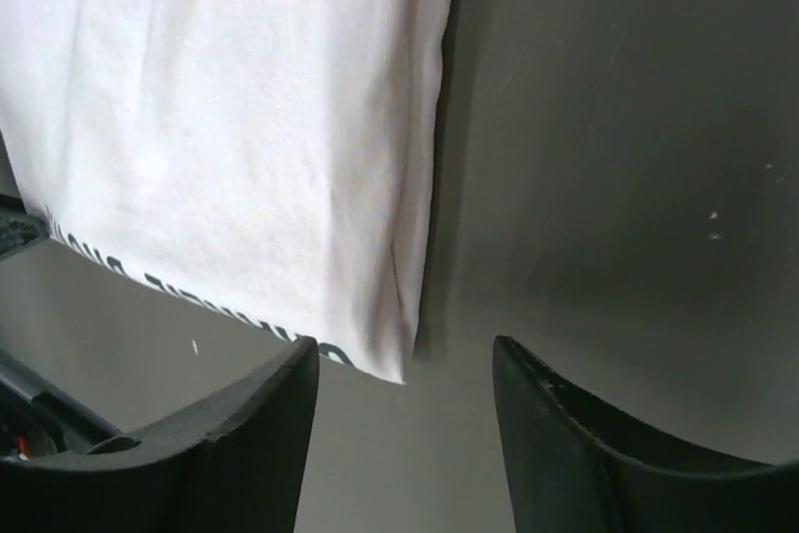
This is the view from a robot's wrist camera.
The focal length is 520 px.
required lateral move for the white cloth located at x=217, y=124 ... Left.
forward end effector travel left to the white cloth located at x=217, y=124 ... 2.4 inches.
